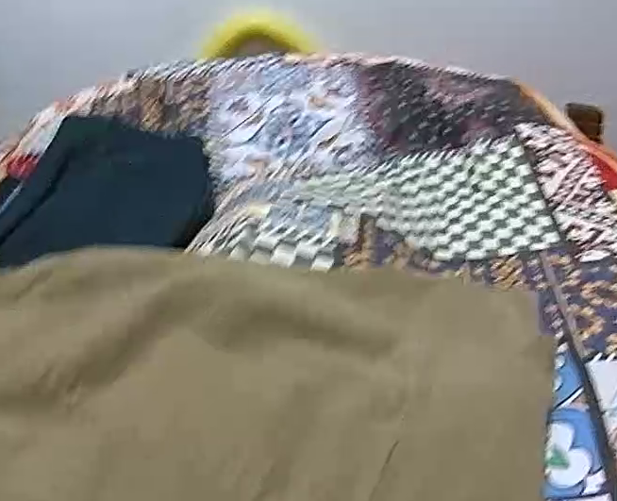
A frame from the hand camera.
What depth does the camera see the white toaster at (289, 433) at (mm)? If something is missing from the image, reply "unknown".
unknown
Of point (533, 449) and point (7, 472), which one is farther from the camera?
point (533, 449)
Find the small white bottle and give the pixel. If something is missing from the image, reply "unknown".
unknown
Where in the image can you see the folded olive-khaki pants? If something is missing from the image, reply "unknown".
(191, 408)
Estimate the true distance between point (472, 295) and point (337, 49). Report lengths in mm.
1302mm
